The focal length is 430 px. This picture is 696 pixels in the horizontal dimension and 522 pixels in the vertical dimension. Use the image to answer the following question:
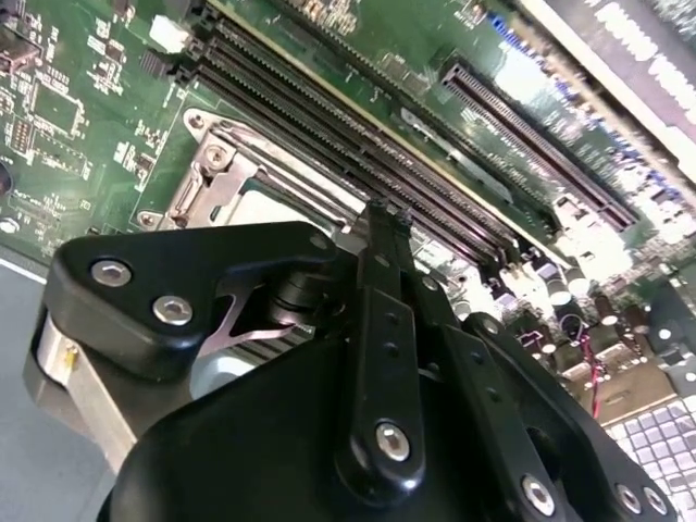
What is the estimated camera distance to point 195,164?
0.528ft

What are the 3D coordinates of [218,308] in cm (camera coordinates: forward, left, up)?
(9.5, 2.8, -1.1)

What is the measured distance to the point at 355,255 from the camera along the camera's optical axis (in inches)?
4.82

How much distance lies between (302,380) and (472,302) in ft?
0.46

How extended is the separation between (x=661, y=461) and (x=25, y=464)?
24.7 cm

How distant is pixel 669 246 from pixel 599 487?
0.13 metres

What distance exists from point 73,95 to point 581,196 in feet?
0.60

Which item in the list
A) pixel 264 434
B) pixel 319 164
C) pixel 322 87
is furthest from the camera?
pixel 319 164

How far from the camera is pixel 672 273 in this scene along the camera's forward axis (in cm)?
17.7

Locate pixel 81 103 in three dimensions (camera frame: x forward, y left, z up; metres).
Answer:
(0.155, 0.097, 0.056)

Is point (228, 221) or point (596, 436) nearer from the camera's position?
point (596, 436)

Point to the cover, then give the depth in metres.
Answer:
[234,175], 0.161 metres

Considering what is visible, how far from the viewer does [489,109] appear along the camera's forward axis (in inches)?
5.23

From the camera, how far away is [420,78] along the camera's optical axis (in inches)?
5.45

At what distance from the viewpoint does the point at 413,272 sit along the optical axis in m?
0.12

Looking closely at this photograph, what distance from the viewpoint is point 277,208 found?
0.17 m

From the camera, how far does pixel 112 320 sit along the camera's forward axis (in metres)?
0.07

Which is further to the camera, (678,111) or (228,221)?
(228,221)
